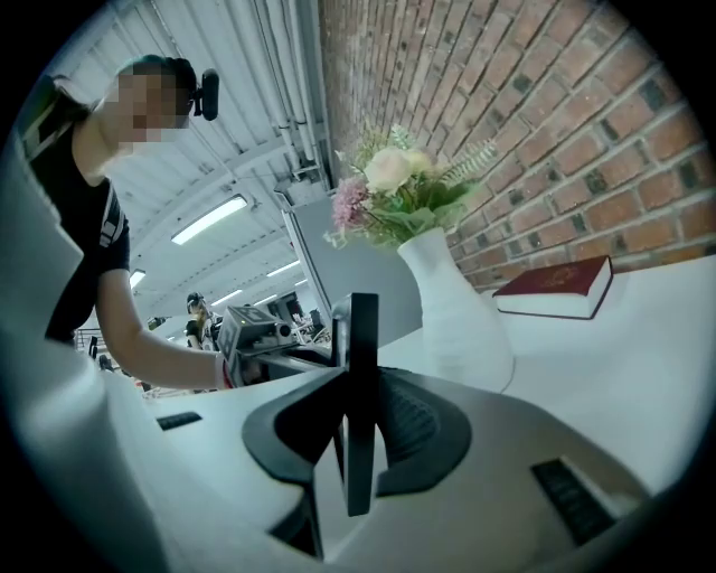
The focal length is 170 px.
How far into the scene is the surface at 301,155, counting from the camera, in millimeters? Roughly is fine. About 1689 mm.
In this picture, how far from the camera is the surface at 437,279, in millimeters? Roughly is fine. About 166 mm.
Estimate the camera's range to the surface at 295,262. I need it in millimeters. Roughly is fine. About 3985 mm.
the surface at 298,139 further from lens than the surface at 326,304 Yes.
